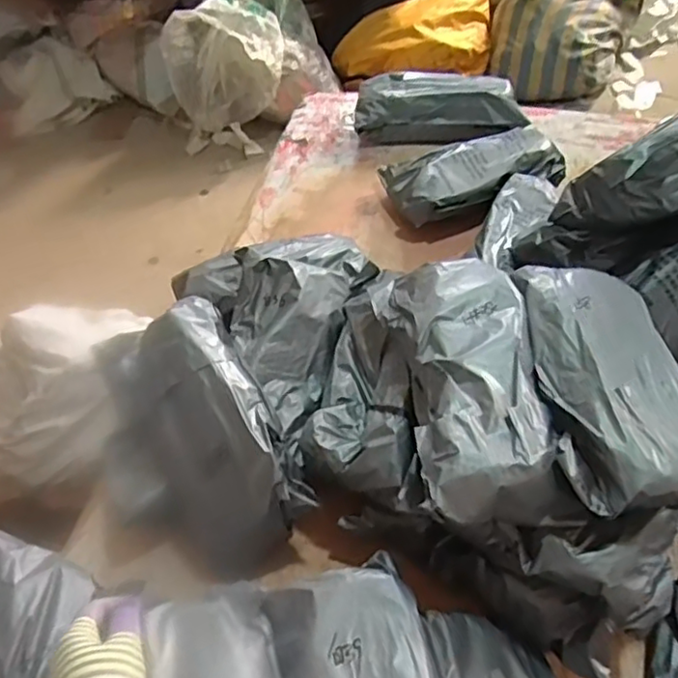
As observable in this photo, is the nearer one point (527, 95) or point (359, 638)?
point (359, 638)

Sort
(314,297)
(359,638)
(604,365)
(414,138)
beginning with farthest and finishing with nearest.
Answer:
(414,138)
(314,297)
(604,365)
(359,638)

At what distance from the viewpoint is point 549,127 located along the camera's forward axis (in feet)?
3.733

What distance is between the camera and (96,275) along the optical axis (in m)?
2.081

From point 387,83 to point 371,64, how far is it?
5.362ft

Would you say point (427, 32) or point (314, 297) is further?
point (427, 32)

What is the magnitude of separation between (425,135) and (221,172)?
1.518m

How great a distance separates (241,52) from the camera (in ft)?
7.615

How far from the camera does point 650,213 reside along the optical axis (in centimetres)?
69.5

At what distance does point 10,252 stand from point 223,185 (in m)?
0.780

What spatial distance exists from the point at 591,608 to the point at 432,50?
2.444 m

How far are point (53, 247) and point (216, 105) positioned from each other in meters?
0.832

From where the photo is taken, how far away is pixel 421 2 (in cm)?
251.5

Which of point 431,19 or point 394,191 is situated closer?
point 394,191

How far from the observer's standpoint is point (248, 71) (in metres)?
2.378

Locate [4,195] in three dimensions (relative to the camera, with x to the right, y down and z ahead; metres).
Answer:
(-1.280, -0.549, 2.463)

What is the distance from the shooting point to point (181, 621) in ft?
1.631

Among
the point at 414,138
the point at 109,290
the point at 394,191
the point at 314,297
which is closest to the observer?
the point at 314,297

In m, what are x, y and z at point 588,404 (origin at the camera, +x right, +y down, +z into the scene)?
(0.204, 0.053, 0.527)

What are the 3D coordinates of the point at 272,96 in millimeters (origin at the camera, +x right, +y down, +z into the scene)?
(-247, -908, 2407)

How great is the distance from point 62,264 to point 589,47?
208.1cm

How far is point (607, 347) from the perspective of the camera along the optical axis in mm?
559

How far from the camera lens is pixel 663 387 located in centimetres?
53.5
